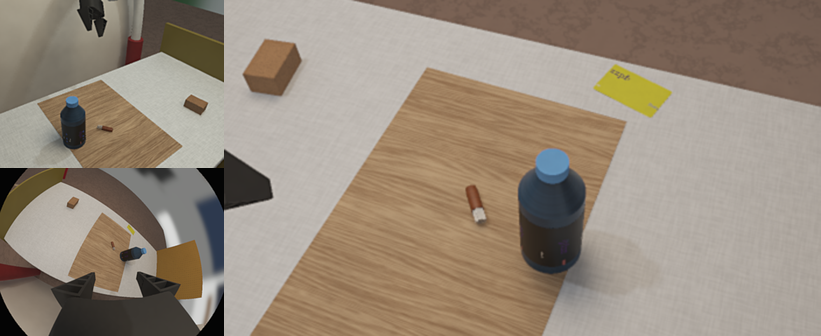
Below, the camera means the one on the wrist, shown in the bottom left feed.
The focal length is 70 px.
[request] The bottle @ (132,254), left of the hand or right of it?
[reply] right
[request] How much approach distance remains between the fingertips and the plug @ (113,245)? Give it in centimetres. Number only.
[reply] 29.7
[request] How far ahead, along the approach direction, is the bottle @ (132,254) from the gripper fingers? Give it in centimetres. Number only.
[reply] 23.5
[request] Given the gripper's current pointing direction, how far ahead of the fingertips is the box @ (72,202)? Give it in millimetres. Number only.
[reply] 247
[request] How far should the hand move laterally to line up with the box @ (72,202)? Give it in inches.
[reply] left by 8.1
